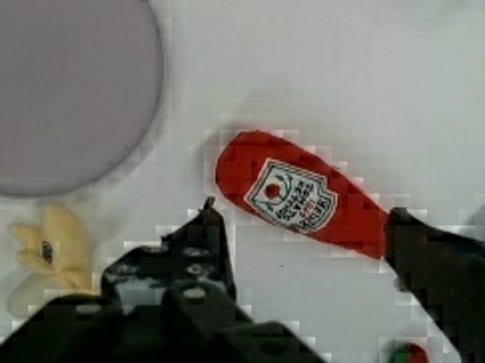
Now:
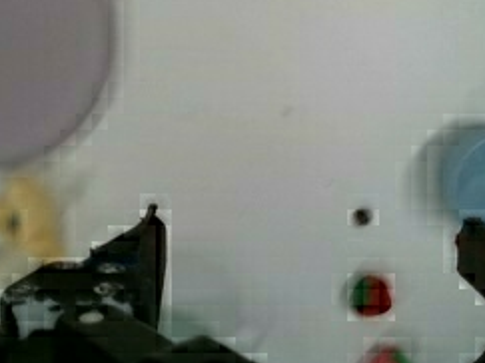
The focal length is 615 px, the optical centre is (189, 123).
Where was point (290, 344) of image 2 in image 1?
hidden
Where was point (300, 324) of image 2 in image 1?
hidden
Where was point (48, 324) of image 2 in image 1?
on the gripper
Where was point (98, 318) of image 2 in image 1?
on the gripper
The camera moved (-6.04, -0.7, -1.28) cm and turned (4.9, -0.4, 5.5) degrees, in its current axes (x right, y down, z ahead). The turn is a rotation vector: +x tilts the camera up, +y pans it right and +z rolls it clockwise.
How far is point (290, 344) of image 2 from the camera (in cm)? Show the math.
Same point in image 1: hidden, so can't triangulate
Estimated depth ≈ 56.8 cm
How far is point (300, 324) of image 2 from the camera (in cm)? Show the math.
Same point in image 1: hidden, so can't triangulate
Estimated depth ≈ 57.0 cm
